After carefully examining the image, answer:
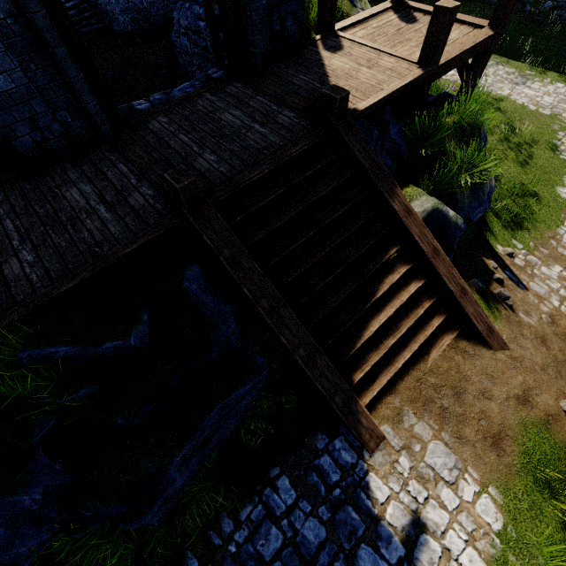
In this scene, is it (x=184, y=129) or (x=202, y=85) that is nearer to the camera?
(x=184, y=129)

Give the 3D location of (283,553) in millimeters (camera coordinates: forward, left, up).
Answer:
(3713, -6, -3545)

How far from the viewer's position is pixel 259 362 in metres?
4.25

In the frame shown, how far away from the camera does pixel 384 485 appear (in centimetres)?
406

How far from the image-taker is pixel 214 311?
3980 millimetres

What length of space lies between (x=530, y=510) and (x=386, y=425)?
2.14 meters

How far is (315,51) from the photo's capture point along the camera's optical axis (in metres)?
6.67

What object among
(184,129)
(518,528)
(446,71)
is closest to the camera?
(518,528)

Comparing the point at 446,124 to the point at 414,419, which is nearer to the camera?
the point at 414,419

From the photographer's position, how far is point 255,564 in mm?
3668

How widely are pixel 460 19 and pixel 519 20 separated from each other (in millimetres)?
16413

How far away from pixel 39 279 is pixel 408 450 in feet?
18.7

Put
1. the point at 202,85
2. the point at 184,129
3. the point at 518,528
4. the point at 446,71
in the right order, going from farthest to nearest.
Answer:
the point at 446,71 > the point at 202,85 > the point at 184,129 > the point at 518,528

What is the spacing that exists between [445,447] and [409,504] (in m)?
0.99

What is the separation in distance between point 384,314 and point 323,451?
7.78 ft

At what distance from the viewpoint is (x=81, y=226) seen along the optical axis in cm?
408

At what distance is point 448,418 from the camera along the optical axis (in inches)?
178

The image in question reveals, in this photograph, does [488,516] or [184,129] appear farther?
[184,129]

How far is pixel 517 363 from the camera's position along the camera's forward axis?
17.1 feet

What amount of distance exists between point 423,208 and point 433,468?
4.40 meters

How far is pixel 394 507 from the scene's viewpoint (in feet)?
12.9

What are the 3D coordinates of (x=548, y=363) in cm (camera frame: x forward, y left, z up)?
(551, -518, -156)

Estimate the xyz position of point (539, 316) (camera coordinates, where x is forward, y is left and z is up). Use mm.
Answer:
(6492, -5894, -761)
